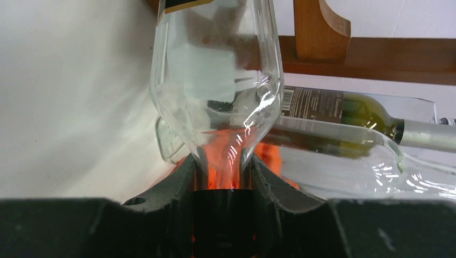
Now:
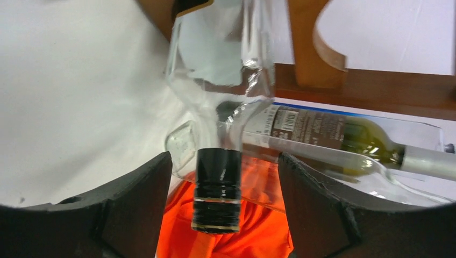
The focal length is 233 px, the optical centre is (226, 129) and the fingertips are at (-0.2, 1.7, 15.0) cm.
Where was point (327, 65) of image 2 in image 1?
[331, 31]
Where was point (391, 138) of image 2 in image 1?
[389, 114]
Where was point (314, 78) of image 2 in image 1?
[315, 47]
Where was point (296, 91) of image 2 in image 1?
[295, 63]
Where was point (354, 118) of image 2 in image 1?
[352, 94]
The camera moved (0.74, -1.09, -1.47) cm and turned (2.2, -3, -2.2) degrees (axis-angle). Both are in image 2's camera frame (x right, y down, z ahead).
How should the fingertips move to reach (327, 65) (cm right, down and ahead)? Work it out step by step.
Match in image 1: (331, 31)
Lens distortion: small
With the camera's turn undone = (331, 31) rotated by (-2.2, 3, 2.2) degrees = (348, 43)
Disparity in y = 43 - 65 = -22 px
Pixels from centre = 43 - 129 = -86 px
Depth = (focal length * move down - pixels from centre * move ahead) / disparity = (233 * (-1.09) - (-86) * (-1.47)) / (-22) = (-253.97 - 126.42) / (-22) = -380.39 / (-22) = 17.3 cm
Right of the camera = (x - centre x) * depth / focal length = (327 - 226) * 17.3 / 233 = 7.5 cm
Down from the camera = (y - centre y) * depth / focal length = (65 - 129) * 17.3 / 233 = -4.8 cm
Offset = (right, down, depth) - fingertips = (7.5, -4.8, 17.3) - (-0.2, 1.7, 15.0) = (7.7, -6.5, 2.3) cm
Between the fingers? no
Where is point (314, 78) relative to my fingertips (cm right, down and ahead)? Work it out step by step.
Match in image 1: (315, 47)
Lens distortion: small
With the camera's turn undone = (315, 47) rotated by (-2.2, 3, 2.2) degrees = (331, 59)
Disparity in y = 59 - 78 = -19 px
Pixels from centre = 59 - 129 = -70 px
Depth = (focal length * move down - pixels from centre * move ahead) / disparity = (233 * (-1.09) - (-70) * (-1.47)) / (-19) = (-253.97 - 102.9) / (-19) = -356.87 / (-19) = 18.8 cm
Right of the camera = (x - centre x) * depth / focal length = (314 - 226) * 18.8 / 233 = 7.1 cm
Down from the camera = (y - centre y) * depth / focal length = (78 - 129) * 18.8 / 233 = -4.1 cm
Offset = (right, down, depth) - fingertips = (7.1, -4.1, 18.8) - (-0.2, 1.7, 15.0) = (7.3, -5.8, 3.8) cm
Between the fingers? no
